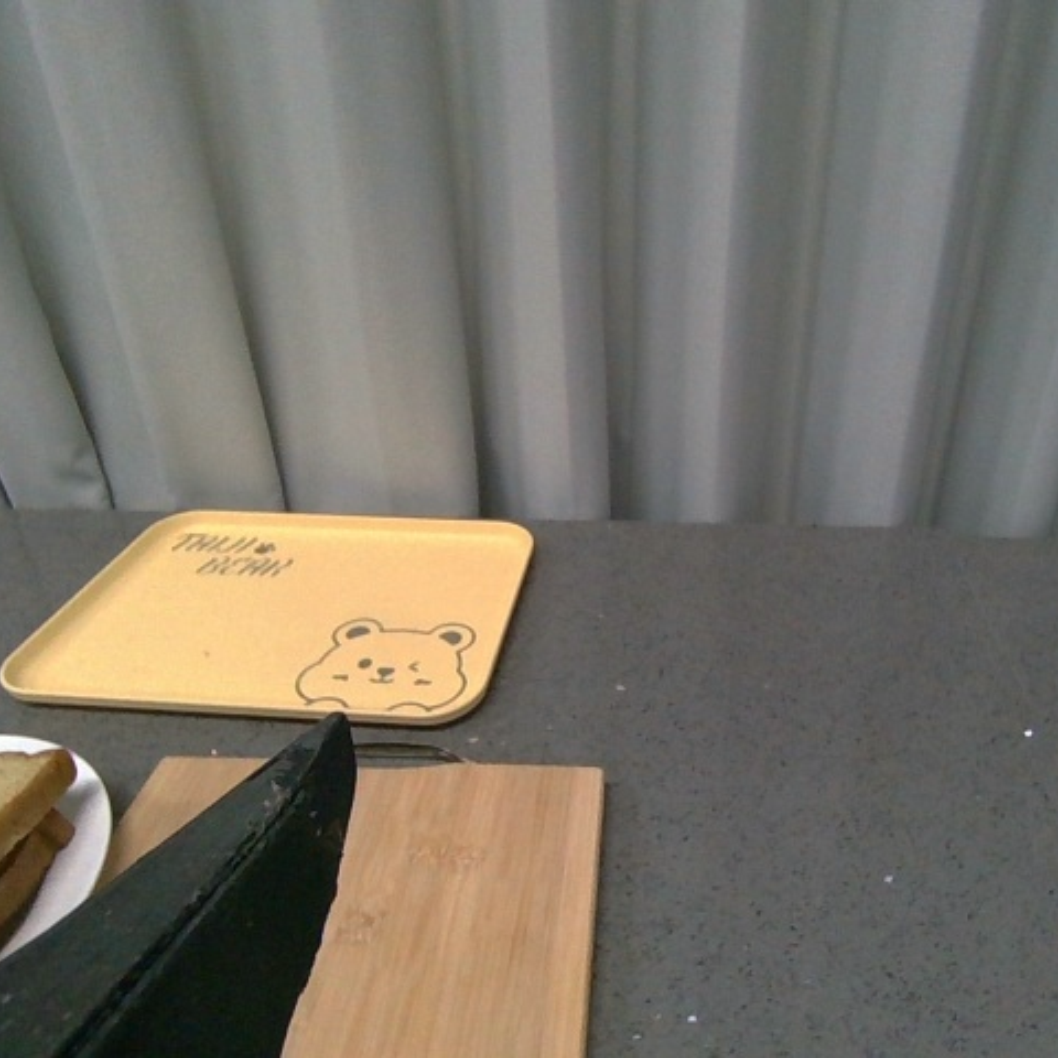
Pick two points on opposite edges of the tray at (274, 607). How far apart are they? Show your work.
Physical size ≈ 31.4 cm
Edge pixels: (60, 608), (507, 624)
Apparent size = √((507 − 60)² + (624 − 608)²) = 447 px
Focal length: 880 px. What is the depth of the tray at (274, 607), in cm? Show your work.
Distance from the camera = focal length × physical size ÷ apparent size = 880 × 31.4 ÷ 447 = 61.8 cm
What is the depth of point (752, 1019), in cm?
36.2
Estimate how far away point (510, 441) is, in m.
0.73
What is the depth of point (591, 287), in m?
0.65
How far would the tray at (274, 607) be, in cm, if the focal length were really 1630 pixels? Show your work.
Distance from the camera = focal length × physical size ÷ apparent size = 1630 × 31.4 ÷ 447 = 114.5 cm
